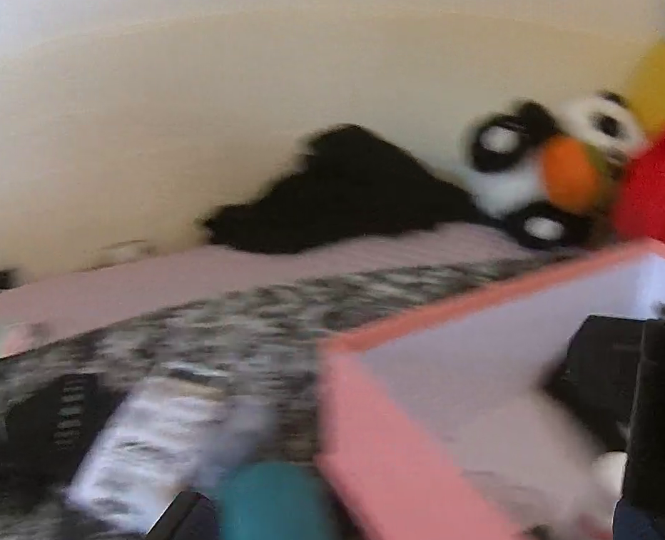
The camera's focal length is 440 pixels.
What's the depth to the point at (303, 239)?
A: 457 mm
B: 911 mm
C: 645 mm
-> C
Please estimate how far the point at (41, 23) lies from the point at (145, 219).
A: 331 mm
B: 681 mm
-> A
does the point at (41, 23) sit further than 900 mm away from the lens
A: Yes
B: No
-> B
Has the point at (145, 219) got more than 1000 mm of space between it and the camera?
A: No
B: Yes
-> A
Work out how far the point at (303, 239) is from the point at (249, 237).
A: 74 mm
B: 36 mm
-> A
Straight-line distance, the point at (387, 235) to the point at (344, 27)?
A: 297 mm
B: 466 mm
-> A
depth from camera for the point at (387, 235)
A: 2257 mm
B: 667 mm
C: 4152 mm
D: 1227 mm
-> B
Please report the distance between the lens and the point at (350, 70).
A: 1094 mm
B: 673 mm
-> B
